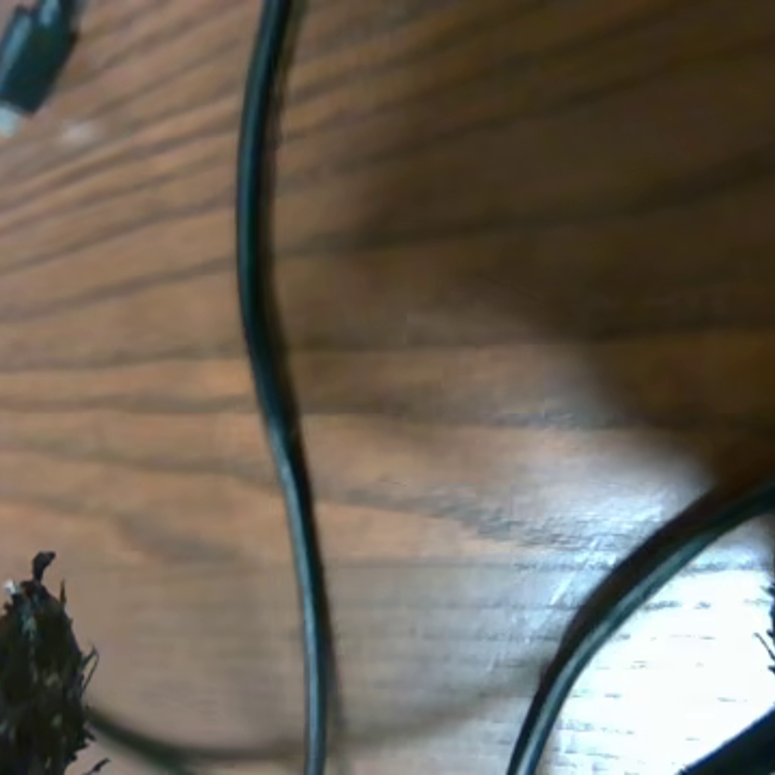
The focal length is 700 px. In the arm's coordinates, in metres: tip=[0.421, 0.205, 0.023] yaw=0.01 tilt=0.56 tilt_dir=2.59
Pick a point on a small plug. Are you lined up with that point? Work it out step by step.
Small plug: at (35, 44)
Spot straight below the gripper: (486, 561)
Gap right in the picture ~ -0.097 m
Gap up in the picture ~ 0.097 m
Picture right, in the arm's axes = (cos(yaw), sin(yaw)) = (cos(0.01), sin(0.01)) = (1.000, 0.010)
Picture up, in the arm's axes = (-sin(yaw), cos(yaw)) = (-0.010, 1.000)
Move = gap right * picture right + gap up * picture up = -0.097 * (1.000, 0.010) + 0.097 * (-0.010, 1.000) = (-0.098, 0.096) m
Goal = tip + move = (0.421, 0.205) + (-0.098, 0.096) = (0.323, 0.301) m
Distance to move = sqrt((-0.098)**2 + 0.096**2) = 0.137 m
Lined up (within 0.02 m)? 0.137 >= 0.02, so no
